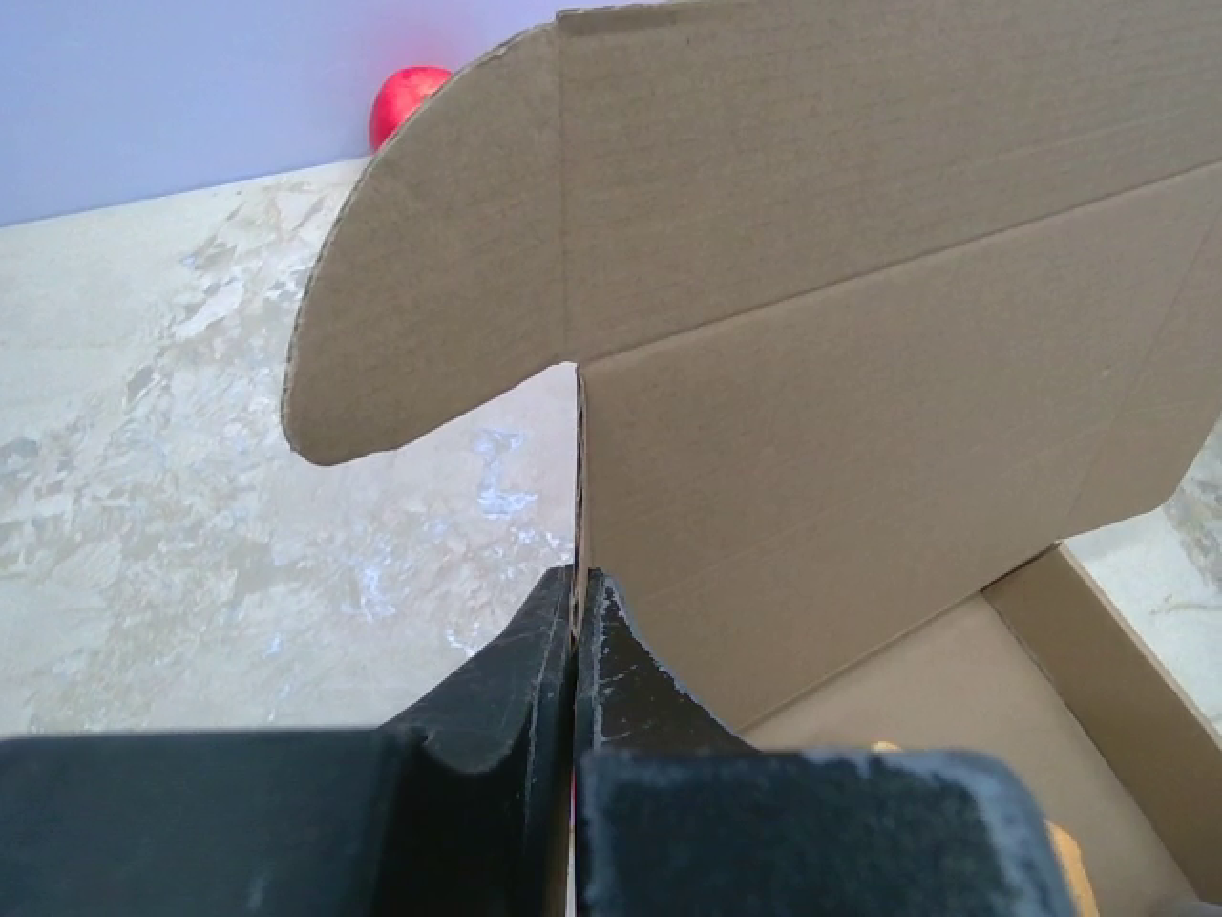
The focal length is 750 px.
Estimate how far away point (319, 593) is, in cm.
37.7
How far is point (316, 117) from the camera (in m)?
0.481
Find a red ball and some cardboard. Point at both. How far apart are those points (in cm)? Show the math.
Red ball: pixel (413, 85), depth ≈ 44.7 cm
Cardboard: pixel (871, 262), depth ≈ 15.9 cm
Offset across the image ≈ 26.0 cm
Depth offset = 44.7 − 15.9 = 28.8 cm
Distance = √(offset across the image² + depth offset²) = √(26.0² + 28.8²) = 38.8 cm
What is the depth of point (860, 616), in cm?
27.6
